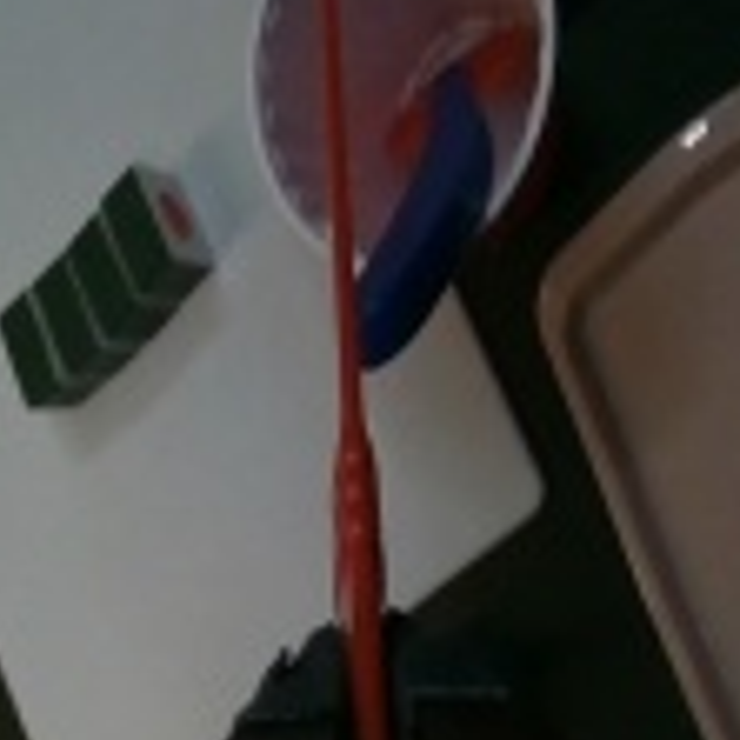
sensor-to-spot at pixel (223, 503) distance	46 centimetres
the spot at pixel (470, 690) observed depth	11 centimetres
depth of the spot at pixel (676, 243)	40 centimetres
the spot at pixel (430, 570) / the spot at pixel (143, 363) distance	15 centimetres
